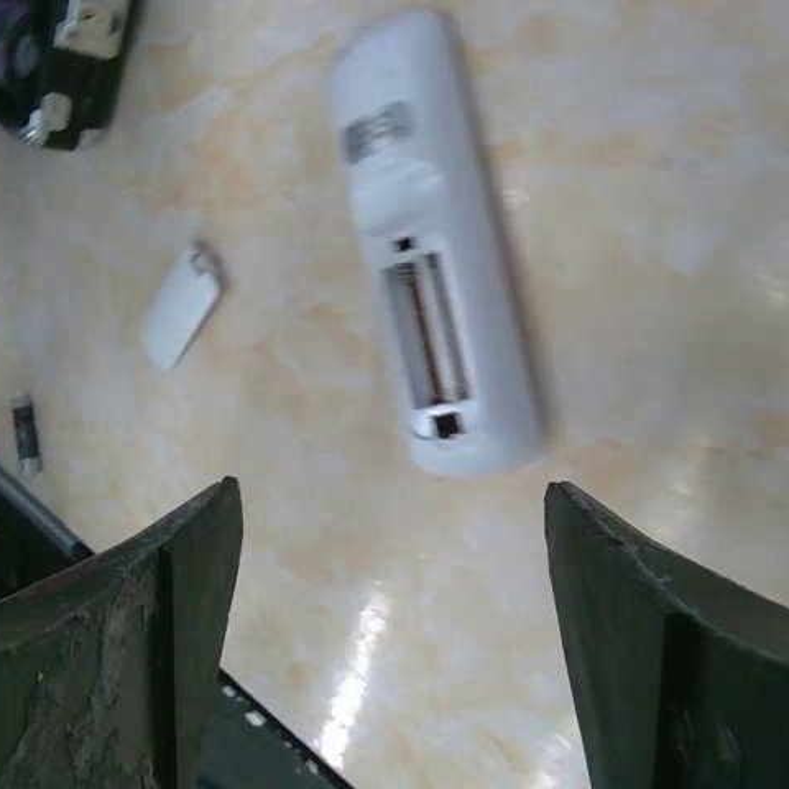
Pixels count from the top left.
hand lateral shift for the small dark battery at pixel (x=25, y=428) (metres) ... left by 0.207
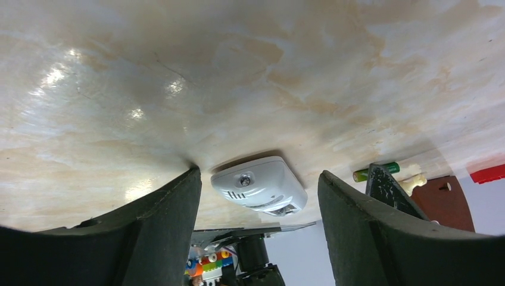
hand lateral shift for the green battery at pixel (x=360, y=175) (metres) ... right by 0.099
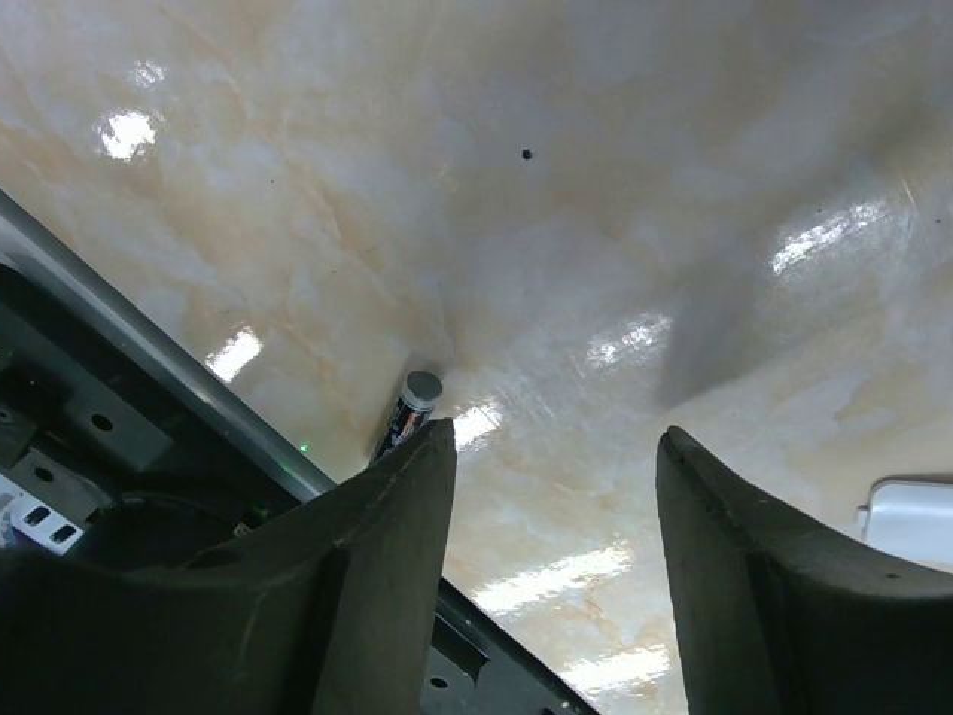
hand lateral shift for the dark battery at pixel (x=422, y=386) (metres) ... left by 0.032
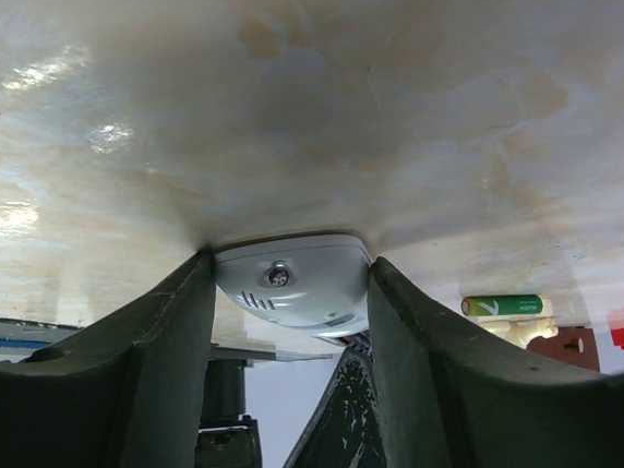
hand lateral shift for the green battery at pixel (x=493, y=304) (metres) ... right by 0.111
